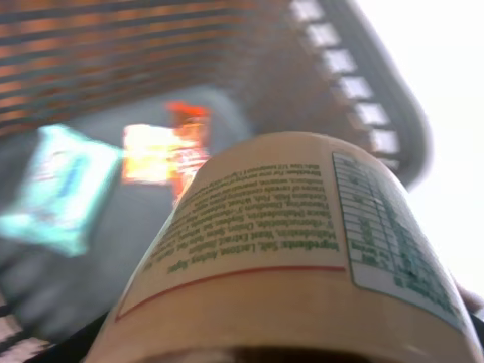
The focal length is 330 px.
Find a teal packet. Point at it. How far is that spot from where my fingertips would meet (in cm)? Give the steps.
Where the fingertips would meet: at (278, 297), depth ~ 9.5 cm
Teal packet: at (47, 218), depth ~ 33.7 cm
Forward = object depth - fingertip depth = 33.7 - 9.5 = 24.2 cm
Right of the fingertips ~ -24.2 cm
Down from the fingertips ~ 0.4 cm
Straight-line distance = sqrt(forward**2 + right**2 + down**2) = sqrt(24.2**2 + (-24.2)**2 + 0.4**2) = 34.2 cm
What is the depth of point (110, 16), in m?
0.290
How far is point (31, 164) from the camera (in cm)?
36.7
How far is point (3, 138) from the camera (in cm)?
35.1
